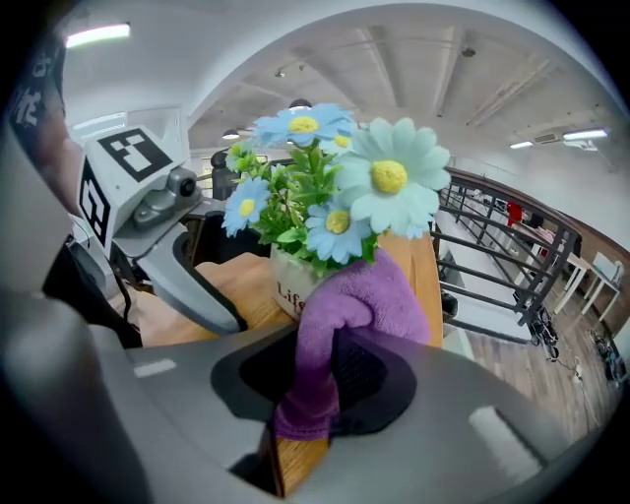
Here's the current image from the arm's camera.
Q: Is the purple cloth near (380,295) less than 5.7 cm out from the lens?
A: No.
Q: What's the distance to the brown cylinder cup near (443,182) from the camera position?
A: Not visible.
